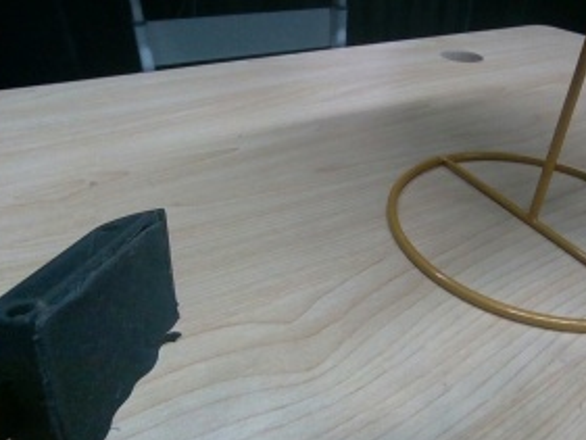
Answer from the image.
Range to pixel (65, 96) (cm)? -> 41.3 cm
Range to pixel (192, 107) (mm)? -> 391 mm
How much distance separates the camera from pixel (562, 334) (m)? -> 0.179 m
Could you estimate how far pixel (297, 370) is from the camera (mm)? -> 174 mm
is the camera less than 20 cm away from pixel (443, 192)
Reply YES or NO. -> NO
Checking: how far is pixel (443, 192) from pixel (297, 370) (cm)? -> 15.3 cm
